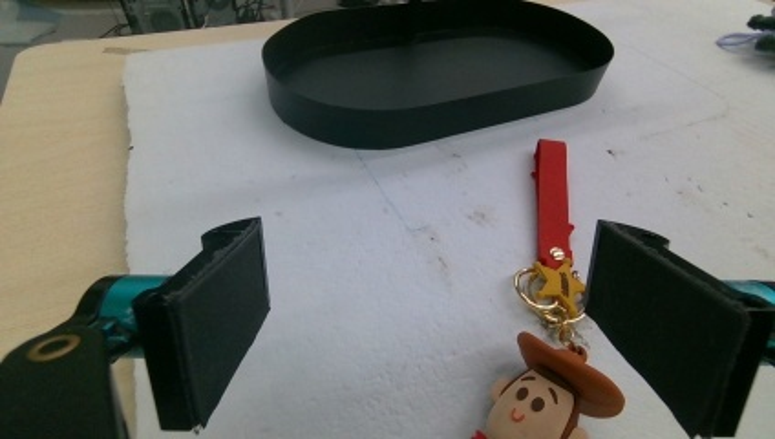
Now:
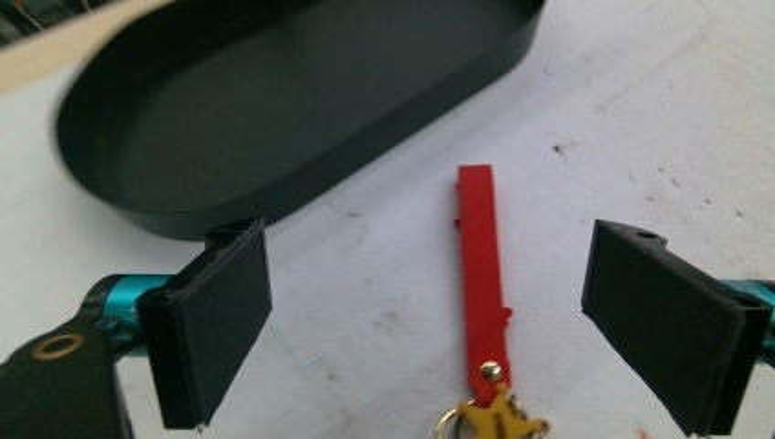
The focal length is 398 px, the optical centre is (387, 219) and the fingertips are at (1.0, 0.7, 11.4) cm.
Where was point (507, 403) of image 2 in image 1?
[570, 270]
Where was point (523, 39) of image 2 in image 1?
[590, 81]
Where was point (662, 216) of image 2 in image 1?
[690, 204]
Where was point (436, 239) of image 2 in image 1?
[517, 181]
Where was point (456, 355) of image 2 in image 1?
[529, 247]
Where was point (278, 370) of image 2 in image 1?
[393, 227]
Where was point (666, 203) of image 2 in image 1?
[693, 198]
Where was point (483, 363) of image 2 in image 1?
[552, 247]
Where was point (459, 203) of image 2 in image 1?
[536, 163]
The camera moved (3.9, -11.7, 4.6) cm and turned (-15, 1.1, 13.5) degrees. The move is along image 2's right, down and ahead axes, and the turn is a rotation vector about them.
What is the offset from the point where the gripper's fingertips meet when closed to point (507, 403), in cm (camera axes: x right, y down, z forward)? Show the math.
Match in image 1: (570, 270)
Lens distortion: small
With the camera's turn undone = (570, 270) rotated by (15, -1.1, -13.5) degrees = (558, 122)
Parallax in y = 122 - 403 = -281 px
Pixels from centre = 122 - 219 = -97 px
Depth = (focal length * move down - pixels from centre * move ahead) / parallax = (398 * (-11.7) - (-97) * 4.6) / (-281) = (-4656.6 - (-446.2)) / (-281) = -4210.4 / (-281) = 15.0 cm
Right of the camera = (x - centre x) * depth / focal length = (507 - 387) * 15.0 / 398 = 4.5 cm
Down from the camera = (y - centre y) * depth / focal length = (403 - 219) * 15.0 / 398 = 6.9 cm
Offset = (right, down, depth) - fingertips = (4.5, 6.9, 15.0) - (1.0, 0.7, 11.4) = (3.5, 6.2, 3.6) cm
Between the fingers? no
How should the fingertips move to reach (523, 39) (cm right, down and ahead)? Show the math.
Match in image 1: (590, 81)
Lens distortion: small
With the camera's turn undone = (590, 81) rotated by (15, -1.1, -13.5) degrees = (555, -100)
Parallax in y = -100 - 39 = -139 px
Pixels from centre = -100 - 219 = -319 px
Depth = (focal length * move down - pixels from centre * move ahead) / parallax = (398 * (-11.7) - (-319) * 4.6) / (-139) = (-4656.6 - (-1467.4)) / (-139) = -3189.2 / (-139) = 22.9 cm
Right of the camera ~ 7.9 cm
Down from the camera ~ -10.5 cm
Offset = (right, down, depth) - fingertips = (7.9, -10.5, 22.9) - (1.0, 0.7, 11.4) = (6.9, -11.2, 11.5) cm
Between the fingers? no
